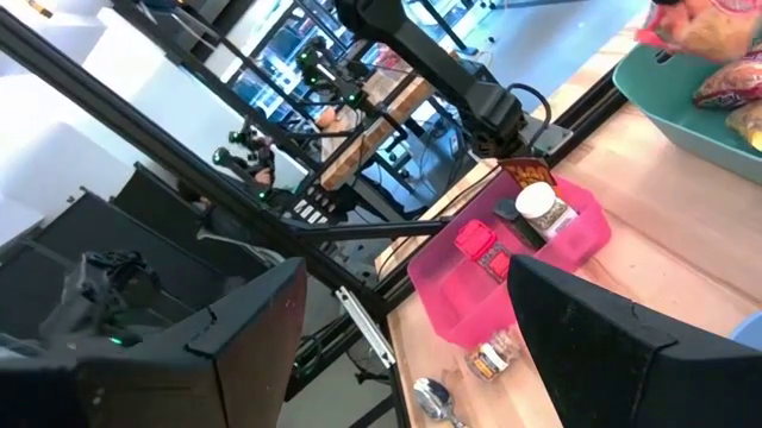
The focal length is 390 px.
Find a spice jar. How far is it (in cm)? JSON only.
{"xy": [545, 212], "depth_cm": 44.0}
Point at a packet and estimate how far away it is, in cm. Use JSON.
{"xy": [742, 117], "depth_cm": 38.8}
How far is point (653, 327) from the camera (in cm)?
6.5
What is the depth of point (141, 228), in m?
3.02
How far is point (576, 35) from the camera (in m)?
2.67
